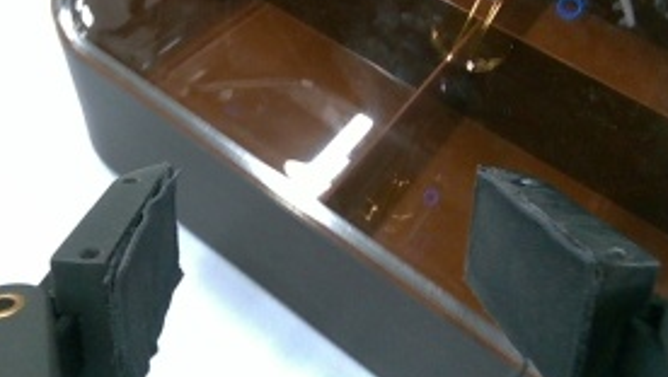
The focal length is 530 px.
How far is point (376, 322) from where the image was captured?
156 millimetres

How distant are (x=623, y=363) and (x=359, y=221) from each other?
135 millimetres

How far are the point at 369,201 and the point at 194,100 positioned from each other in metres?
0.093

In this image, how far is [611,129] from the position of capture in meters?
0.222

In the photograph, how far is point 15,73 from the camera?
227mm

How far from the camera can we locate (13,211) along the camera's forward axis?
0.188m

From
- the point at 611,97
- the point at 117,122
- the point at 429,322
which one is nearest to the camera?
the point at 429,322

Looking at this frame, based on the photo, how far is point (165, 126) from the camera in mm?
160

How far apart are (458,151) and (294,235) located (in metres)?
0.116

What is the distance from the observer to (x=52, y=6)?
179 mm

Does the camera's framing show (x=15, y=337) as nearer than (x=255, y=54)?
Yes

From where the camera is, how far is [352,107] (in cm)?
24.7

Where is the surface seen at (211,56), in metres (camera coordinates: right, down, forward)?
(-0.060, -0.065, 0.251)

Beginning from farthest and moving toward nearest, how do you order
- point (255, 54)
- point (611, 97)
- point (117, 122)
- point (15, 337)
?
point (255, 54), point (611, 97), point (117, 122), point (15, 337)

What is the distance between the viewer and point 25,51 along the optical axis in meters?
0.235

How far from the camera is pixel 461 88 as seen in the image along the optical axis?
24.4 centimetres

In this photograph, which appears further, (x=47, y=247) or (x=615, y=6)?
(x=615, y=6)

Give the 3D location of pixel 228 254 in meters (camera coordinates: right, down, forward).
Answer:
(-0.039, 0.024, 0.190)

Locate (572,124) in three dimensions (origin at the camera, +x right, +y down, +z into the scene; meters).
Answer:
(0.098, -0.027, 0.229)

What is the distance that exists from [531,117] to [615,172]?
41 mm

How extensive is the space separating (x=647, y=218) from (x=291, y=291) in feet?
0.520

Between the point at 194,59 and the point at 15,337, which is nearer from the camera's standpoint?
the point at 15,337

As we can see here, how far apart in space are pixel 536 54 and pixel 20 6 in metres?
0.250
